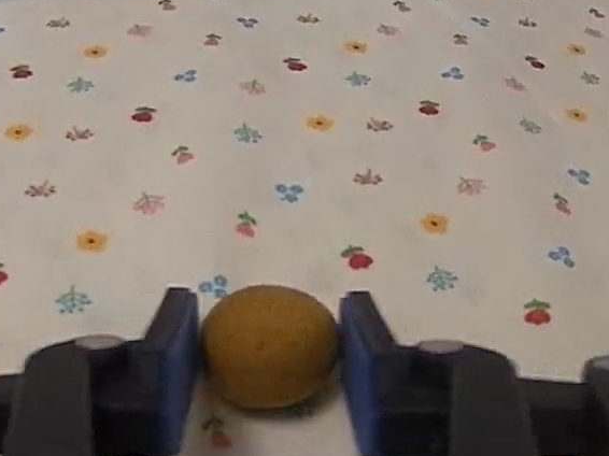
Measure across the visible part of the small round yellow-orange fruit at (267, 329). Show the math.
Physical size ≈ 2.4 cm
Edge pixels: (259, 285), (282, 408)
Apparent size = √((282 − 259)² + (408 − 285)²) = 125 px
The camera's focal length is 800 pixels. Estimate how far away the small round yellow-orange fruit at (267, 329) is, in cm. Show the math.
Distance from the camera = focal length × physical size / apparent size = 800 × 2.4 / 125 = 15.4 cm
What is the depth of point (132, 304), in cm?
17.5
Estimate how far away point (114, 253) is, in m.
0.188
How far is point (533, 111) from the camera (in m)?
0.251
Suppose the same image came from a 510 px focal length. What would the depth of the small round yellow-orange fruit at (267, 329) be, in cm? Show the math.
Distance from the camera = focal length × physical size / apparent size = 510 × 2.4 / 125 = 9.8 cm
